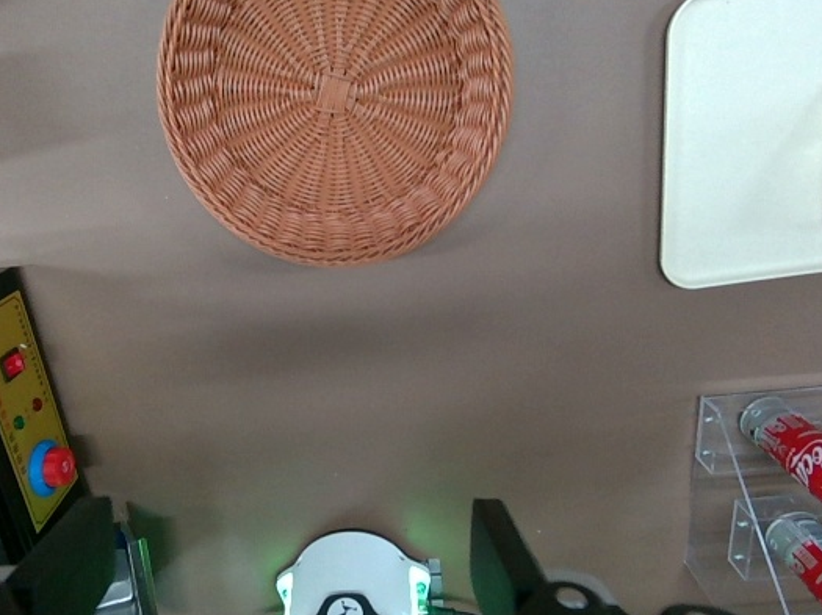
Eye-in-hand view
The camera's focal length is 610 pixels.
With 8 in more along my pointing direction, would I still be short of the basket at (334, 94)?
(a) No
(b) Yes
b
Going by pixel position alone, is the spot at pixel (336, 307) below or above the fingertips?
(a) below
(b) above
b
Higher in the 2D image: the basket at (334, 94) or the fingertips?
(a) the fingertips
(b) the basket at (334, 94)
b
